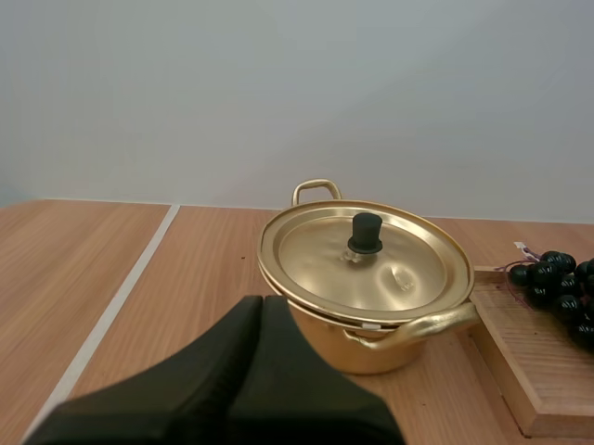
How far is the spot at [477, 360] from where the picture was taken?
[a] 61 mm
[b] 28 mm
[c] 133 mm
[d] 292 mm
d
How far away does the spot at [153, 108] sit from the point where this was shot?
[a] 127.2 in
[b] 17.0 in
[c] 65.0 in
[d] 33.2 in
b
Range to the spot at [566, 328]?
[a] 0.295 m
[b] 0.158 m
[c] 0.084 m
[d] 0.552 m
a
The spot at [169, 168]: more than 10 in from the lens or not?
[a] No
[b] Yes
b
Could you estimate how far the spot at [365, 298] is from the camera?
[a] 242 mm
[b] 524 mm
a
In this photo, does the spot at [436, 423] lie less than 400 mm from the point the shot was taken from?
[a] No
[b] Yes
b
